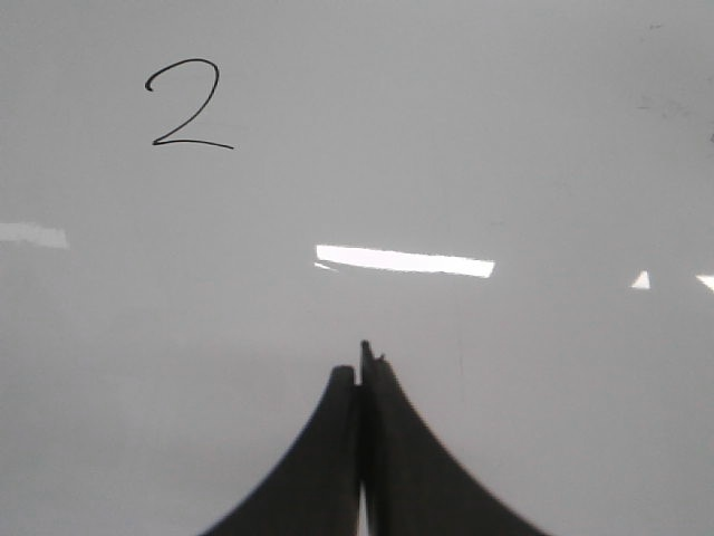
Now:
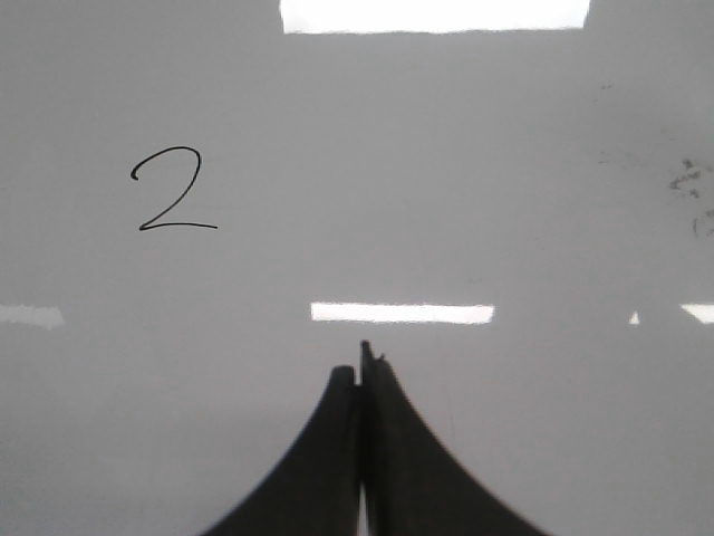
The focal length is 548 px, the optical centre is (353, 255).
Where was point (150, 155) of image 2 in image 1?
[166, 66]
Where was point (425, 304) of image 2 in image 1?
[439, 251]
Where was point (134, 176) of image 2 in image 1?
[149, 88]
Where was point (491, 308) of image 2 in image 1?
[503, 262]
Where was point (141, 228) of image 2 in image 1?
[154, 143]
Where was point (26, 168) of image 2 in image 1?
[36, 66]
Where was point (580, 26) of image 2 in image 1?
out of view
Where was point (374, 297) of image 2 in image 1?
[388, 239]
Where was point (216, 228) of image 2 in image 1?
[232, 149]
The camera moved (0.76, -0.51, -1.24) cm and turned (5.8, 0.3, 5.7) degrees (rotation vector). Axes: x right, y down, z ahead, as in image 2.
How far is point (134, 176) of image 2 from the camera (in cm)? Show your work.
In image 1: (149, 88)
Lens distortion: small
With the camera's turn undone = (149, 88) rotated by (-5.8, -0.3, -5.7) degrees = (138, 167)
Shift in y = 167 - 176 = -9 px, too small to triangulate
Depth by eye ≈ 40.1 cm
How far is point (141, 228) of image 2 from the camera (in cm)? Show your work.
In image 1: (154, 143)
Lens distortion: small
With the camera's turn undone = (154, 143) rotated by (-5.8, -0.3, -5.7) degrees = (146, 220)
Shift in y = 220 - 228 = -8 px, too small to triangulate
Depth by eye ≈ 39.2 cm
